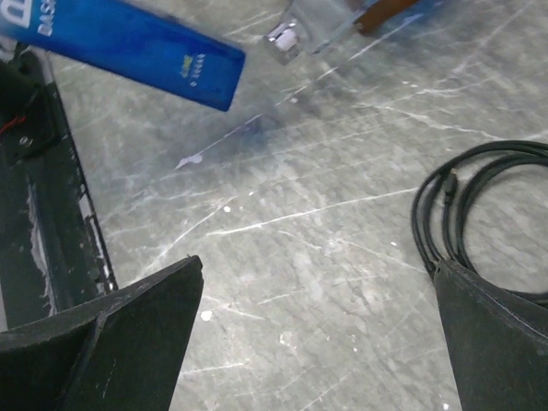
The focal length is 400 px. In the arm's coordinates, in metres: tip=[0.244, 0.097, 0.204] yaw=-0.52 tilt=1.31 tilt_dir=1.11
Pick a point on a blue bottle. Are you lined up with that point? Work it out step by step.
Blue bottle: pixel (119, 37)
Where the gripper would land, going straight down: (377, 341)
Offset right in the picture ≈ -0.185 m
Offset up in the picture ≈ 0.226 m
Picture right, in the arm's axes = (cos(yaw), sin(yaw)) = (cos(-0.52), sin(-0.52)) = (0.868, -0.497)
Picture up, in the arm's axes = (-sin(yaw), cos(yaw)) = (0.497, 0.868)
Move = offset right × picture right + offset up × picture up = -0.185 × (0.868, -0.497) + 0.226 × (0.497, 0.868) = (-0.048, 0.288) m
Target = tip + move = (0.244, 0.097) + (-0.048, 0.288) = (0.196, 0.385) m
Length of the move = √((-0.048)² + 0.288²) = 0.292 m
Lined up (within 0.02 m)? 0.292 ≥ 0.02, so no
